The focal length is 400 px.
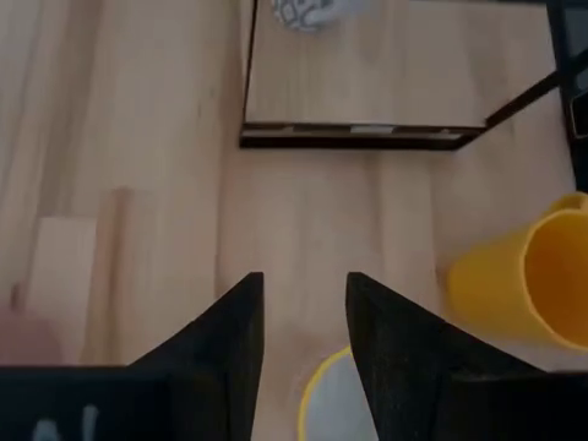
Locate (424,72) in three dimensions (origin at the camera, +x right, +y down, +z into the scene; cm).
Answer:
(10.7, -12.2, 33.3)

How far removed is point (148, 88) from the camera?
33.3cm

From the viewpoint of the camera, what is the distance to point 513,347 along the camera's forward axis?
13.44 inches

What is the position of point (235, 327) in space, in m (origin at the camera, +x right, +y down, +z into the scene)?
(-0.011, 0.020, 0.071)

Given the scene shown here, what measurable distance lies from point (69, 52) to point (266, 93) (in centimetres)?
17.8

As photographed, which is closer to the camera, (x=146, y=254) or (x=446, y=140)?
(x=146, y=254)

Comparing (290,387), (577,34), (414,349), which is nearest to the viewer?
(414,349)

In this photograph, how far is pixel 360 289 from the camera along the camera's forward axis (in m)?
0.094

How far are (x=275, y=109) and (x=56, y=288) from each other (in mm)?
211

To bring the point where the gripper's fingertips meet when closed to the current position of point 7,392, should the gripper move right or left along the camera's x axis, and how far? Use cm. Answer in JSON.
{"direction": "left", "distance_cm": 2.9}

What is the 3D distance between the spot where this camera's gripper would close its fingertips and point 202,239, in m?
0.217

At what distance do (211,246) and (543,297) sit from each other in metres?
0.261

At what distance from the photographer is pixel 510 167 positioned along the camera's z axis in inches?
15.01

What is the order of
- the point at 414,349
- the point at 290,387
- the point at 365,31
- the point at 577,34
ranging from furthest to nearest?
the point at 577,34, the point at 365,31, the point at 290,387, the point at 414,349

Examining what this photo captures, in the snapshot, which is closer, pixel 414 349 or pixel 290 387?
pixel 414 349

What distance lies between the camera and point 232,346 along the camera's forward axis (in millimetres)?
65

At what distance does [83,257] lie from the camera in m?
0.293

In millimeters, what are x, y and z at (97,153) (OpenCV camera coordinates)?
(-159, -54, 312)

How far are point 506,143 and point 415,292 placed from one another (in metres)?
0.174

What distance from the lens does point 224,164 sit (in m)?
0.330

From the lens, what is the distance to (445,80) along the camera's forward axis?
13.18 inches

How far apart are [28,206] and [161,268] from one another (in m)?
0.112

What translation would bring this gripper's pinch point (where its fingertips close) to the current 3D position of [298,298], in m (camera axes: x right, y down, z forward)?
(-0.002, 0.042, 0.207)

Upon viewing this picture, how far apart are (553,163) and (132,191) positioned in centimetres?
38.7

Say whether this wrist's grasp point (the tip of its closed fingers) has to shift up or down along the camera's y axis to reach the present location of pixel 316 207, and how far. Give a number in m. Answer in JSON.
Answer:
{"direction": "up", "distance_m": 0.031}

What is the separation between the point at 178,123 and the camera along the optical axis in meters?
0.331

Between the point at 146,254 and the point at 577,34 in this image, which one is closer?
the point at 146,254
